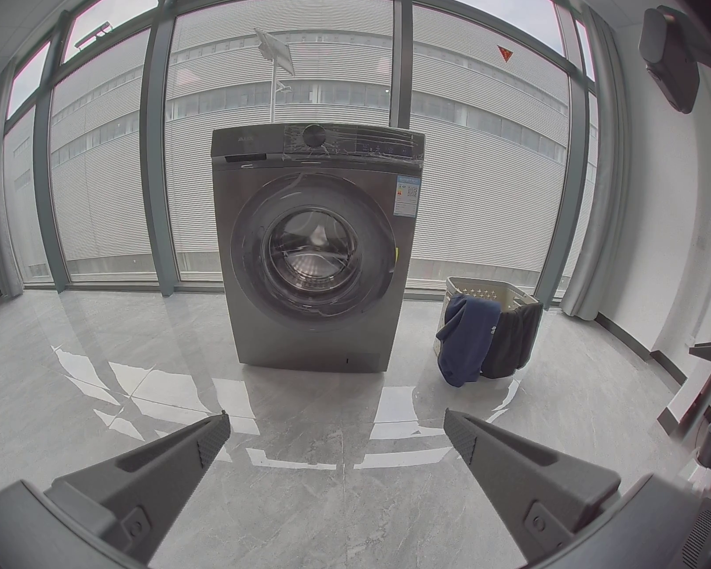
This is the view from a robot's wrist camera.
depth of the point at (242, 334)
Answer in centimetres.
75.2 cm
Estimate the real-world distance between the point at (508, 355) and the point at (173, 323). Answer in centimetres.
162.1 cm
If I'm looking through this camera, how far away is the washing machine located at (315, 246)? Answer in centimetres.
65.9 cm
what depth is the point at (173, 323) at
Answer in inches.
39.9 in
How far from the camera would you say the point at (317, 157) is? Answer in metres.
0.550 m
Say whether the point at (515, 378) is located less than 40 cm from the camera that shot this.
no
